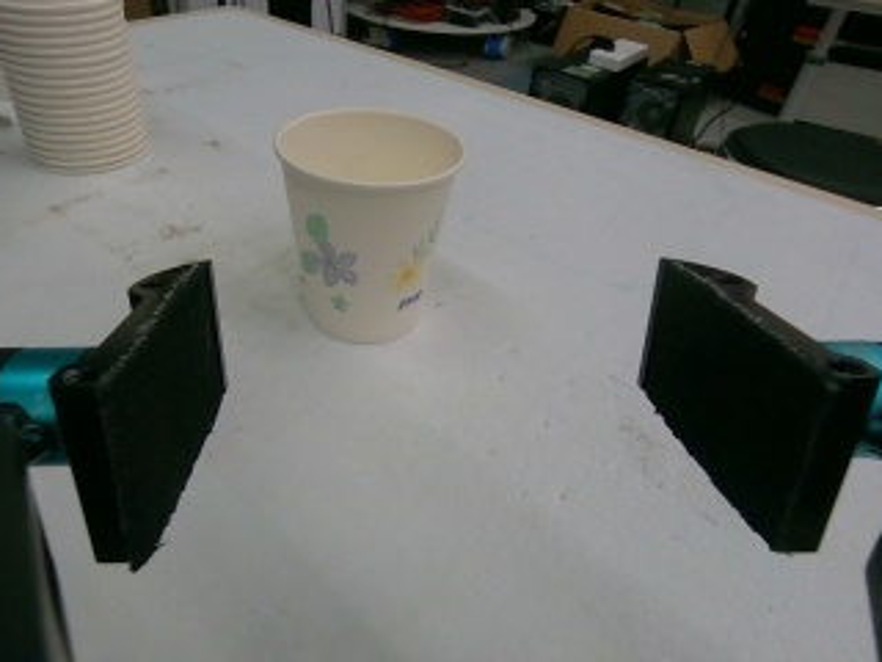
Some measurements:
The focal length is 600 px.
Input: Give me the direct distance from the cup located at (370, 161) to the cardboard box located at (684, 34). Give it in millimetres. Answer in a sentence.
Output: The segment joining the cup located at (370, 161) and the cardboard box located at (684, 34) has a length of 2337 mm.
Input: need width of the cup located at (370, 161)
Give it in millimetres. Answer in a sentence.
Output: For the cup located at (370, 161), the width is 57 mm.
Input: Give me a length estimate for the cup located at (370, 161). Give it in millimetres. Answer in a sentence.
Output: The true length of the cup located at (370, 161), not its pixel size, is 99 mm.
